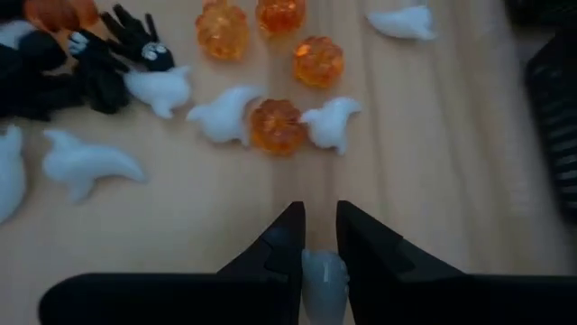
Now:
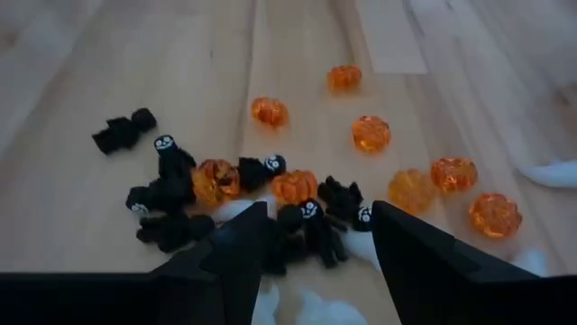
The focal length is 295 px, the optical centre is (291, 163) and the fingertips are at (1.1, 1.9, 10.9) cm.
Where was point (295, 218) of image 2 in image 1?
[40, 49]
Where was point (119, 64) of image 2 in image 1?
out of view
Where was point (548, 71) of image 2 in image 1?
out of view
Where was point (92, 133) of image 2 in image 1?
out of view
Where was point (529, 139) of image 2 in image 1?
out of view
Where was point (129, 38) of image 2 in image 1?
out of view
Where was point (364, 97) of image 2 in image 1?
out of view
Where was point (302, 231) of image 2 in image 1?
[68, 69]
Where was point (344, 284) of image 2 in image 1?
[126, 131]
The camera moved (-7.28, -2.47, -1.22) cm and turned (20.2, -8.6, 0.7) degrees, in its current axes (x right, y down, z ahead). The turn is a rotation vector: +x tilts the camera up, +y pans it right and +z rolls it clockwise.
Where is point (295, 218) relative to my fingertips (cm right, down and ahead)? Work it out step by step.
Match in image 1: (40, 49)
Lens distortion: small
Without the rotation = (40, 49) rotated by (-20.2, 8.6, -0.7) degrees = (120, 166)
Disparity in x = 120 − 295 = -175 px
Pixels from centre = 120 − 291 = -171 px
Depth = (focal length × move right − pixels from centre × move ahead) / disparity = (295 × (-7.28) − (-171) × (-1.22)) / (-175) = (-2147.6 − 208.62) / (-175) = -2356.22 / (-175) = 13.5 cm
Right of the camera = (x − centre x) × depth / focal length = (295 − 291) × 13.5 / 295 = 0.2 cm
Down from the camera = (y − centre y) × depth / focal length = (218 − 163) × 13.5 / 295 = 2.5 cm
Offset = (right, down, depth) − fingertips = (0.2, 2.5, 13.5) − (1.1, 1.9, 10.9) = (-0.9, 0.6, 2.6) cm
Between the fingers? no
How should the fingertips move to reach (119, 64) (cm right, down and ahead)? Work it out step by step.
Match in image 1: out of view, so can't triangulate
Estimated depth ≈ 22.3 cm
Right of the camera ≈ -13.2 cm
Down from the camera ≈ -7.5 cm
Offset = (right, down, depth) − fingertips = (-13.2, -7.5, 22.3) − (1.1, 1.9, 10.9) = (-14.3, -9.4, 11.4) cm
Between the fingers? no
